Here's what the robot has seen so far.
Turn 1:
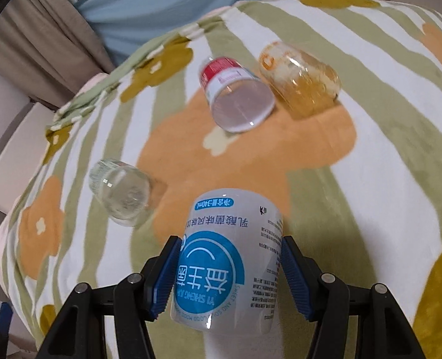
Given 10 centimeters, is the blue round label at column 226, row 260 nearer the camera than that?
yes
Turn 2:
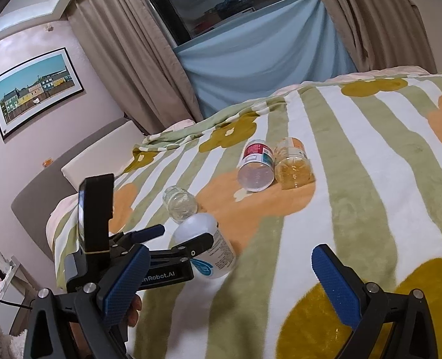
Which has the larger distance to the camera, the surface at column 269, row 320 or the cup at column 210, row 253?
Farther: the cup at column 210, row 253
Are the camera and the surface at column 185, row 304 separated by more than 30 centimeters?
no
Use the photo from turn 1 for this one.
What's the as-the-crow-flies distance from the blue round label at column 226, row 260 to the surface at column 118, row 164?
The distance is about 17.5 centimeters.
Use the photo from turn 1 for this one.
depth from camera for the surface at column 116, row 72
It's about 58.1 centimeters away.
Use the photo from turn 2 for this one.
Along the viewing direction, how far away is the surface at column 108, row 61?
Its depth is about 109.6 centimeters.
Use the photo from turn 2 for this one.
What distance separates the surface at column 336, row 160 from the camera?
Its depth is about 29.5 centimeters.
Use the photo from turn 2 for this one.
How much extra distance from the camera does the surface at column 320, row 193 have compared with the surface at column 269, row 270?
by 6.0 centimeters
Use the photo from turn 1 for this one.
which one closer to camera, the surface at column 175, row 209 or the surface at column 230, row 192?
Pretty sure it's the surface at column 230, row 192.
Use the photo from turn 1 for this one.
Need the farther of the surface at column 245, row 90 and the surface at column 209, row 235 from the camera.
The surface at column 245, row 90 is deeper.
